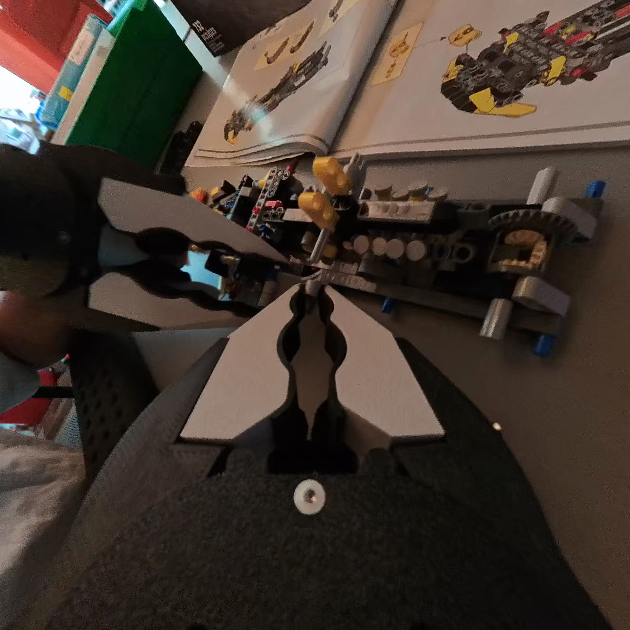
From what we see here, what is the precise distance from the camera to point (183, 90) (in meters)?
0.427

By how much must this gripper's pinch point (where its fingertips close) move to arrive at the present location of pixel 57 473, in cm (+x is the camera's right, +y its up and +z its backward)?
(-25.1, -17.0, -10.6)

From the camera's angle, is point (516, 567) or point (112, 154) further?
point (112, 154)

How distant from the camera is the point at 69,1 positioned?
0.870 metres

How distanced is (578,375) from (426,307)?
61 mm

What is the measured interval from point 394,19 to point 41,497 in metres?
0.497

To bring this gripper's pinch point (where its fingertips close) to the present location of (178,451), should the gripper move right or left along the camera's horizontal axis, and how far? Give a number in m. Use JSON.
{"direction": "left", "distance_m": 0.031}

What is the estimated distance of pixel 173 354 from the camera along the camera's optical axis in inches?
9.91

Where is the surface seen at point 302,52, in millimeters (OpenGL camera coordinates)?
(-13, 261, -262)

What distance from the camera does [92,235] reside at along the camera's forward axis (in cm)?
14.7

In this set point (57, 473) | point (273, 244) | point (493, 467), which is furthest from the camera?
point (57, 473)

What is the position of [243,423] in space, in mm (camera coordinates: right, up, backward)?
(-18, -27, -67)

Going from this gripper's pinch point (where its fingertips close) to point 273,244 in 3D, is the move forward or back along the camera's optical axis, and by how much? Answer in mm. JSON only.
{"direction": "forward", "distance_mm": 34}

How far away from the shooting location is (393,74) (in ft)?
0.610

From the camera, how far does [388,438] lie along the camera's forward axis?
63 mm

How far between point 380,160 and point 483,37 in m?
0.084

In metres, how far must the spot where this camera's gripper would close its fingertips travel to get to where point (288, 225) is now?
0.045

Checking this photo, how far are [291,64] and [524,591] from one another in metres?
0.379

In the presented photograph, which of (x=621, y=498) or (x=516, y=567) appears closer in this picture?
(x=516, y=567)

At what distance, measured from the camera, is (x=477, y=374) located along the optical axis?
11.5 cm

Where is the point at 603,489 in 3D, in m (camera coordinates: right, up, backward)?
(0.095, -0.057, -0.087)

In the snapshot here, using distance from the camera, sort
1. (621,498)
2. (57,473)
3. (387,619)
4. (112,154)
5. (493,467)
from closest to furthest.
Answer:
(387,619) → (493,467) → (621,498) → (112,154) → (57,473)

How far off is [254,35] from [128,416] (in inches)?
19.04

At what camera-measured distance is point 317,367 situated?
0.525ft

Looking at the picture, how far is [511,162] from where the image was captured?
0.131 metres

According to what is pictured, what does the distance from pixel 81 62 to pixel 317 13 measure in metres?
1.050

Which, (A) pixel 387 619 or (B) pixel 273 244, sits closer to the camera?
(A) pixel 387 619
